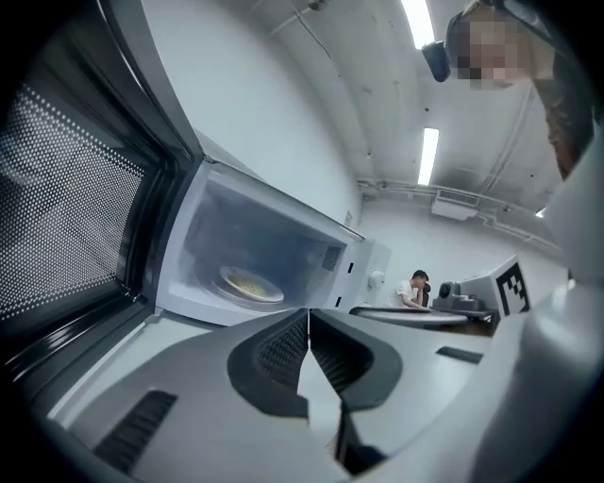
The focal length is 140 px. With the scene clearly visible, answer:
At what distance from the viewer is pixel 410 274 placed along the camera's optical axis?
106.64 inches

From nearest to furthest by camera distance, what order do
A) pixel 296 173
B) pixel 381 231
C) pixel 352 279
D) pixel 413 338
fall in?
pixel 413 338
pixel 352 279
pixel 296 173
pixel 381 231

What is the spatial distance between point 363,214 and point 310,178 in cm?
233.4

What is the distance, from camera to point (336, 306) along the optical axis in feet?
0.965

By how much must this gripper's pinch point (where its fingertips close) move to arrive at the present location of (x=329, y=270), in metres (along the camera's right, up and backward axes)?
(0.052, -0.010, -0.202)

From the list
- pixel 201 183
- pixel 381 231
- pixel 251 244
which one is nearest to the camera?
pixel 201 183

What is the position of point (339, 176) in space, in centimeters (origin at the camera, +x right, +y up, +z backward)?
(65.9, 118.5, -242.5)

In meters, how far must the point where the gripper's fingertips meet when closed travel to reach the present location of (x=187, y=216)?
0.198

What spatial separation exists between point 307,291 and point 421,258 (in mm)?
3532

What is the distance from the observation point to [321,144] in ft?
6.021

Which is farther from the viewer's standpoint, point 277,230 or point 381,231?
point 381,231

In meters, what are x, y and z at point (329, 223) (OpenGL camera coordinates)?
(0.051, 0.036, -0.266)

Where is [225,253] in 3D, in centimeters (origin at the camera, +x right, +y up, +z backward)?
(-24.9, -3.7, -42.2)

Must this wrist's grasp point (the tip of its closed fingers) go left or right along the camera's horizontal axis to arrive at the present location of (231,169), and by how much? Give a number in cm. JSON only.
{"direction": "left", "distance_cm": 11.2}

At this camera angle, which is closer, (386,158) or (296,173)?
(296,173)

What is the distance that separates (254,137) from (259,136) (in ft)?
0.186

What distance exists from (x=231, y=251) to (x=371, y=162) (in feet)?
9.596

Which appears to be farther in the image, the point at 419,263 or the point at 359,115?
the point at 419,263

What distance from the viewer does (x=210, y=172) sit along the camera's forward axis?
17.1 cm

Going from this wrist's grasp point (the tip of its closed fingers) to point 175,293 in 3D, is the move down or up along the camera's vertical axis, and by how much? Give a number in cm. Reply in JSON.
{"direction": "down", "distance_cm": 2.3}

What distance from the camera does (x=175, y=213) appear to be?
14.2cm

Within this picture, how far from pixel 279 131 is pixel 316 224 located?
1547mm

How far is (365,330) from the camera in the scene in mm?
66

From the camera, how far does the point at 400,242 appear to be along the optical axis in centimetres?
298.1

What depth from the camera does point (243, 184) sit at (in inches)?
7.63

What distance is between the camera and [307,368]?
18.7cm

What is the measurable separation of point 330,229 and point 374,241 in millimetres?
103
